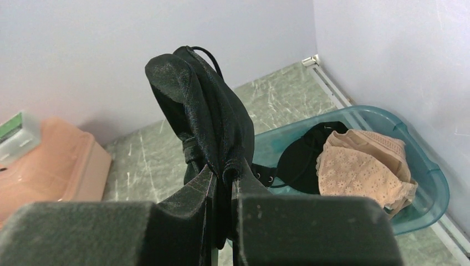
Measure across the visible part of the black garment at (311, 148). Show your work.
Real span ≈ 14.7 cm
Edges: (294, 188), (323, 122)
Apparent span = √((323 - 294)² + (188 - 122)²) = 72 px
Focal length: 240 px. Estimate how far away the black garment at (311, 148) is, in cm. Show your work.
Distance = focal length × real span / apparent span = 240 × 14.7 / 72 = 49.0 cm
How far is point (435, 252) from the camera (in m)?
0.380
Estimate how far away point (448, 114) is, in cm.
33.8
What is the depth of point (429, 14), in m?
0.305
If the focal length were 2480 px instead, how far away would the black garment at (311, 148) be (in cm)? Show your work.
Distance = focal length × real span / apparent span = 2480 × 14.7 / 72 = 506.3 cm
